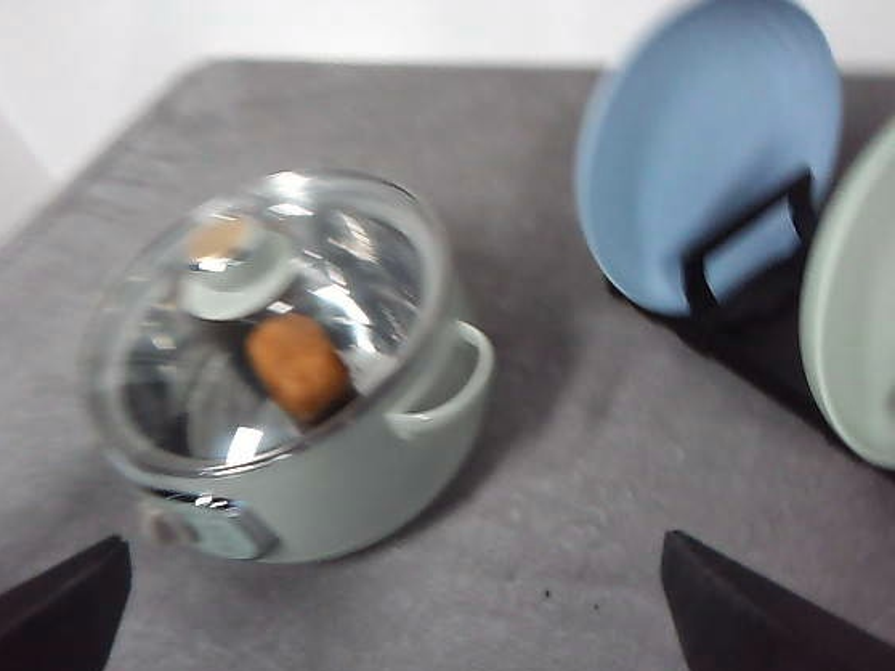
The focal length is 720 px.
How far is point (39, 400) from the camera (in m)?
0.677
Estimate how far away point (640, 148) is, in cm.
45.3
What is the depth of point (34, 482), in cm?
61.5
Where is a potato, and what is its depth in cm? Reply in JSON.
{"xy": [297, 366], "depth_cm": 46.4}
